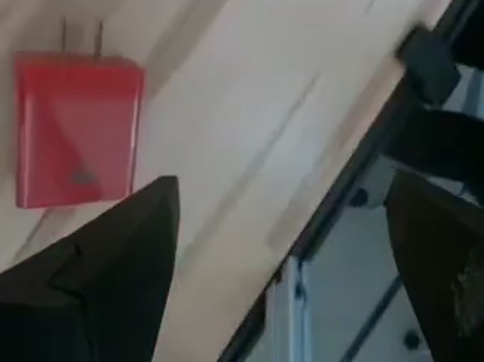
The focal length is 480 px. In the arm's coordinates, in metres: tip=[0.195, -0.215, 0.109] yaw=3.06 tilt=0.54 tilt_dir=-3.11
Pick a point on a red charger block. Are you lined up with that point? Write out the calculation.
Red charger block: pixel (76, 129)
Where the gripper would land: (141, 97)
Error right in the image ≈ -0.026 m
Error up in the image ≈ -0.009 m
Image right, in the arm's axes = (cos(yaw), sin(yaw)) = (cos(3.06), sin(3.06)) = (-0.997, 0.082)
Image up, in the arm's axes = (-sin(yaw), cos(yaw)) = (-0.082, -0.997)
Move = error right * image right + error up * image up = -0.026 * (-0.997, 0.082) + (-0.009) * (-0.082, -0.997) = (0.027, 0.007) m
Target = tip + move = (0.195, -0.215) + (0.027, 0.007) = (0.222, -0.208) m
Distance to move = sqrt(0.027^2 + 0.007^2) = 0.028 m
Lined up (within 0.02 m)? 0.028 >= 0.02, so no
